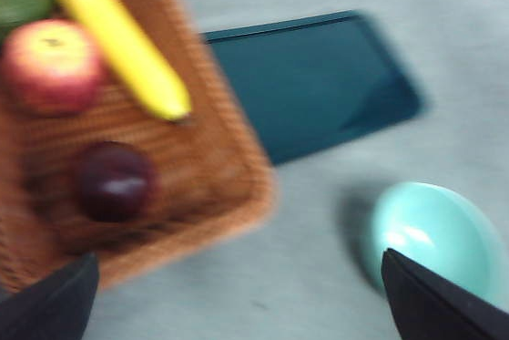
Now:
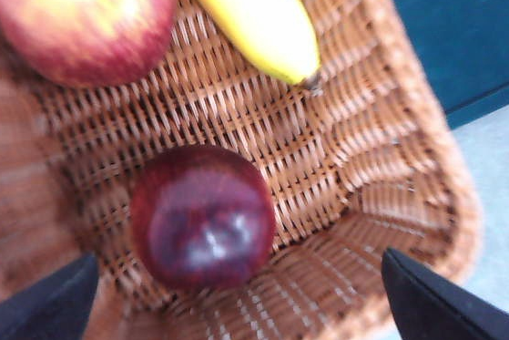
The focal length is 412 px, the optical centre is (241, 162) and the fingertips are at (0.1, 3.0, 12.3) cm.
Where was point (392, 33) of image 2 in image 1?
[217, 93]
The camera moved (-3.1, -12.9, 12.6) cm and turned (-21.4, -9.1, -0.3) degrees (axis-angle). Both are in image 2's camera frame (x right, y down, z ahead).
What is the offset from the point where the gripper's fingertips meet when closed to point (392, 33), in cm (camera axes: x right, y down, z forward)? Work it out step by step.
Match in image 1: (217, 93)
Lens distortion: small
Corrected for the turn = (217, 93) rotated by (21.4, 9.1, 0.3) degrees = (286, -86)
Parallax in y = -86 − 33 = -119 px
Pixels from centre = -86 − 162 = -248 px
Depth = (focal length × move down − pixels from centre × move ahead) ÷ parallax = (412 × (-12.9) − (-248) × 12.6) ÷ (-119) = (-5314.8 − (-3124.8)) ÷ (-119) = -2190 ÷ (-119) = 18.4 cm
Right of the camera = (x − centre x) × depth ÷ focal length = (392 − 241) × 18.4 ÷ 412 = 6.7 cm
Down from the camera = (y − centre y) × depth ÷ focal length = (33 − 162) × 18.4 ÷ 412 = -5.8 cm
Offset = (right, down, depth) − fingertips = (6.7, -5.8, 18.4) − (0.1, 3.0, 12.3) = (6.6, -8.8, 6.1) cm
Would closing now pinch that exact spot? no
